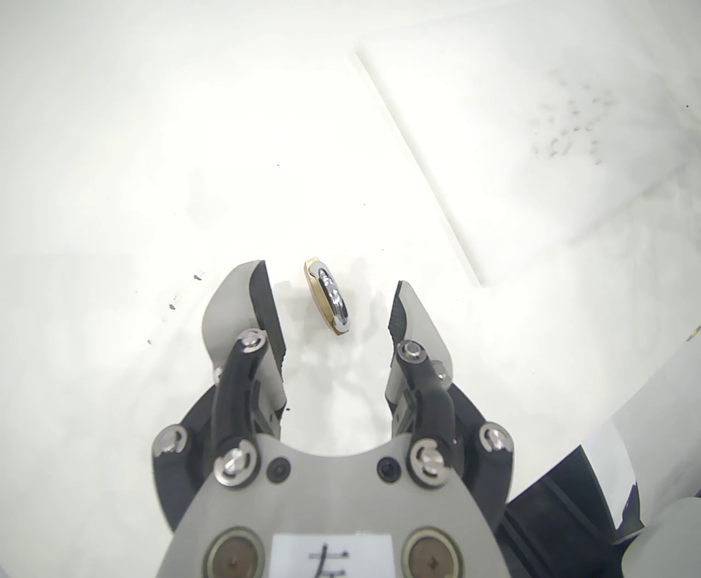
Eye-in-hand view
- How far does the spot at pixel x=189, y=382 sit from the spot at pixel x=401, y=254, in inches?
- Somewhere around 6.4 inches.
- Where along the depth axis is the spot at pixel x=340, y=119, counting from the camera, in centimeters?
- The spot at pixel x=340, y=119 sits about 17.8 centimeters away.
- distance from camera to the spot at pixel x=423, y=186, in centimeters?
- Roughly 18.6 centimeters from the viewpoint.
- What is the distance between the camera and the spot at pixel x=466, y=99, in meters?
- About 0.191 meters.
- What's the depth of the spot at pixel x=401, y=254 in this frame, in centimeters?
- Approximately 18.3 centimeters.
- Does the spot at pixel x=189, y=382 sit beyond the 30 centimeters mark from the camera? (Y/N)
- N
